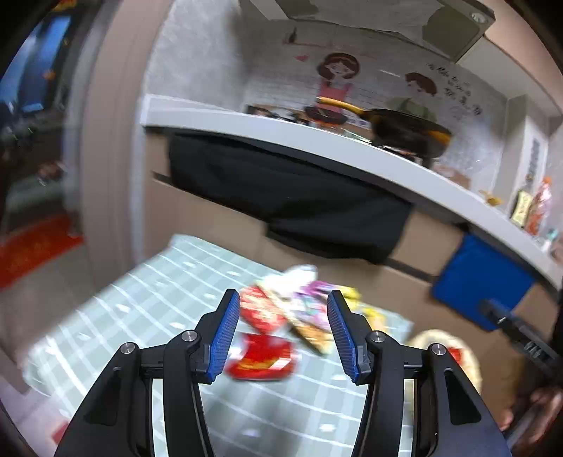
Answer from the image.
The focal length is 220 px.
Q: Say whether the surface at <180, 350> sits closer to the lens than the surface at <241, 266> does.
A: yes
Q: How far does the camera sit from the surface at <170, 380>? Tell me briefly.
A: Roughly 0.047 m.
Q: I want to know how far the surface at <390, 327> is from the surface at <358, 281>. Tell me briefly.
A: About 0.139 m.
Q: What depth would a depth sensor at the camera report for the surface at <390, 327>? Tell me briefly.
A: Estimated at 0.428 m.
